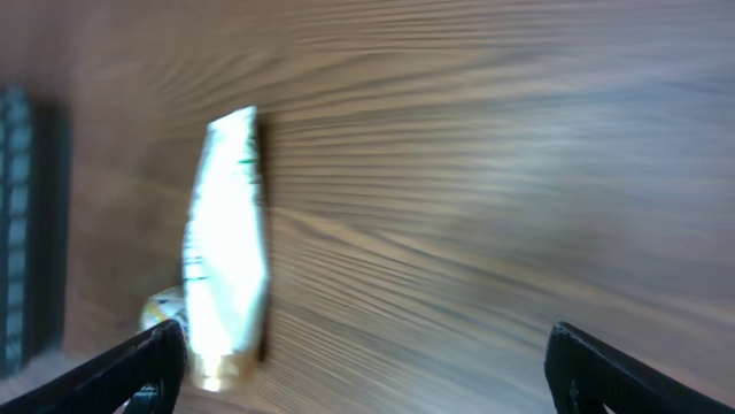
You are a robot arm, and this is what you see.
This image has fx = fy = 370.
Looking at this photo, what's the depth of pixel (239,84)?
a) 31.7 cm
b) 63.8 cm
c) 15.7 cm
a) 31.7 cm
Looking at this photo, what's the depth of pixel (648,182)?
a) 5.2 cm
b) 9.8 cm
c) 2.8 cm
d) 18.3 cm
d) 18.3 cm
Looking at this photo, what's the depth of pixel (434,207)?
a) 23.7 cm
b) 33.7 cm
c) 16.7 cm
a) 23.7 cm
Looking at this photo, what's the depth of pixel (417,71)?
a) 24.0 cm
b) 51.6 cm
a) 24.0 cm
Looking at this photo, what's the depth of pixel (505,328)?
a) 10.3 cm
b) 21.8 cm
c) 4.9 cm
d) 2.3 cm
b) 21.8 cm
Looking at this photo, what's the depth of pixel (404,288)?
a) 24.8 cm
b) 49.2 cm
a) 24.8 cm
